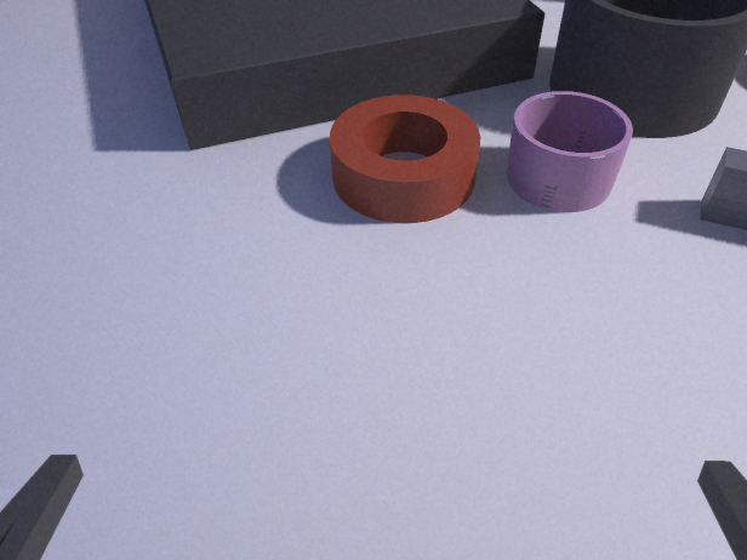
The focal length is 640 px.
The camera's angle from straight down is 43°.
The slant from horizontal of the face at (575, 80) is 89°.
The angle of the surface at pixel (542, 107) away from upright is 0°.
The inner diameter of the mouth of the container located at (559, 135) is 4cm.
